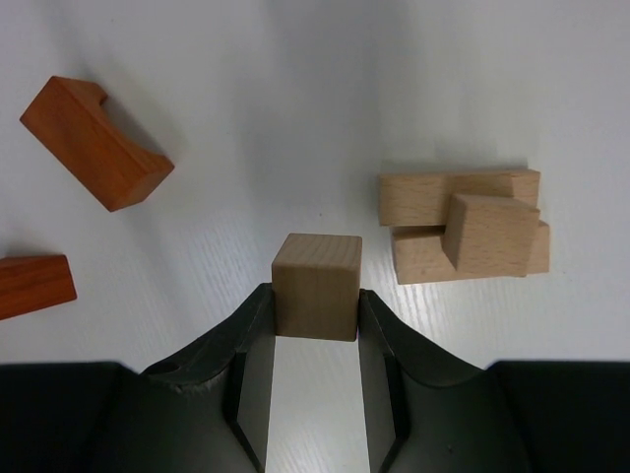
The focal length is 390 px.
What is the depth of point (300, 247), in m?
0.144
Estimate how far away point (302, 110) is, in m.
0.192
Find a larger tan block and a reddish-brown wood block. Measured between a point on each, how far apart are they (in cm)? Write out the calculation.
Larger tan block: pixel (316, 268), depth ≈ 12.9 cm
Reddish-brown wood block: pixel (35, 283), depth ≈ 22.3 cm
Offset across the image ≈ 16.6 cm
Depth offset = 22.3 - 12.9 = 9.4 cm
Distance = sqrt(offset across the image^2 + depth offset^2) = sqrt(16.6^2 + 9.4^2) = 19.1 cm
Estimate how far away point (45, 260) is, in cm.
22.5
